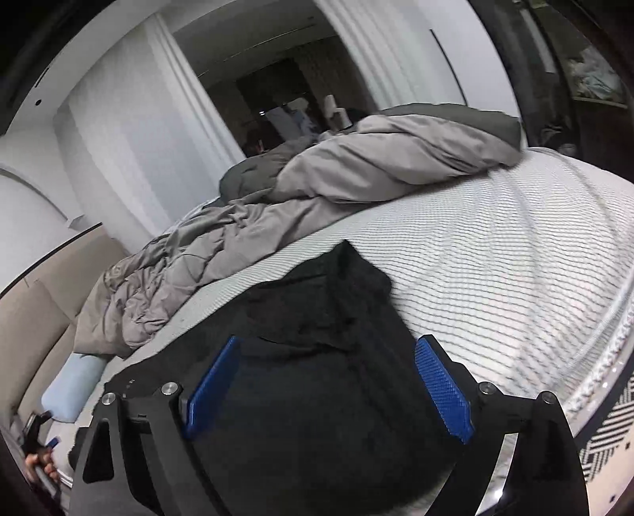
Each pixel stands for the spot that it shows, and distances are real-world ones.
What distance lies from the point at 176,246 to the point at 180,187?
1.035 meters

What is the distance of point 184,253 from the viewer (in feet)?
2.517

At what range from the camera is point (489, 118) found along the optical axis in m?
0.350

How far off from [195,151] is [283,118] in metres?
1.350

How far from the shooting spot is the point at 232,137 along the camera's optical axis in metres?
1.375

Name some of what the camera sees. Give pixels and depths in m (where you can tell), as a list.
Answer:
- beige headboard [32, 318]
- crumpled grey duvet [357, 167]: 0.527 m
- patterned rug [610, 429]
- pants [329, 302]

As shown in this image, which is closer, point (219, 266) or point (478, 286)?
point (478, 286)

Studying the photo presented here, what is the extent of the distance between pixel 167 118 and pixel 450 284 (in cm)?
202.4

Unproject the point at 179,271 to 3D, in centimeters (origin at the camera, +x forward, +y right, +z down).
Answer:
(74.2, -51.5, 0.3)

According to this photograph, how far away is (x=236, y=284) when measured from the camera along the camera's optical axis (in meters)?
0.618

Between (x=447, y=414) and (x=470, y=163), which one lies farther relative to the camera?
(x=470, y=163)

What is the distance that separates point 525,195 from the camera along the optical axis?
0.285 metres

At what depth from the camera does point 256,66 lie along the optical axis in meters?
2.357

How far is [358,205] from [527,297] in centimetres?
47.0

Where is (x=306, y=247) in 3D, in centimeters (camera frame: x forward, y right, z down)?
(56.8, -4.5, -5.3)

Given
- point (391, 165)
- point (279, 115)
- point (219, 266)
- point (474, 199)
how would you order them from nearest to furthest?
point (474, 199) → point (391, 165) → point (219, 266) → point (279, 115)

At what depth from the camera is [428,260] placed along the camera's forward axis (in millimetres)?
324

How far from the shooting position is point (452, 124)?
0.389 meters
